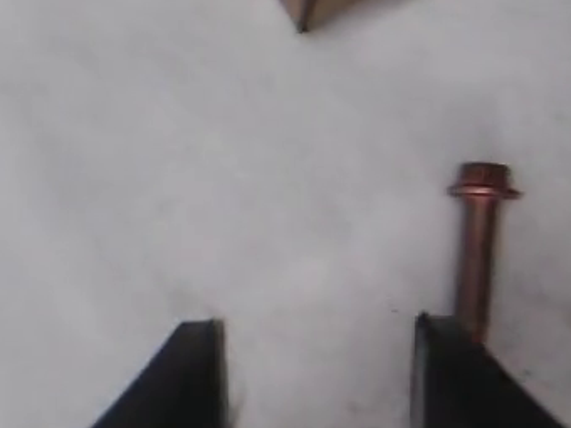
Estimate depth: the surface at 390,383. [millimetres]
237mm

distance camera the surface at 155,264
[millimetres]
234mm

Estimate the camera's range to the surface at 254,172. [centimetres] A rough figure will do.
24cm

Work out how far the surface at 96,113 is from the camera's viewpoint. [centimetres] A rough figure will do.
24cm

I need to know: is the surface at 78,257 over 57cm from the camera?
No

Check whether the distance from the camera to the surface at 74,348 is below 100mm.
No

